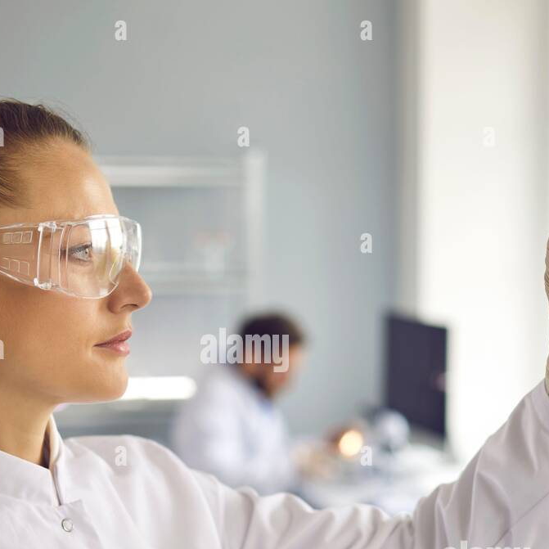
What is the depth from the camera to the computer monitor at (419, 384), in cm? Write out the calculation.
Edge pixels: (416, 318), (414, 429)
Actual size parallel to the image plane ≈ 31.7 cm
Apparent size = √((416 - 414)² + (429 - 318)²) = 111 px
Focal length ≈ 1050 px
Distance from the camera = focal length × actual size / apparent size = 1050 × 31.7 / 111 = 299.9 cm
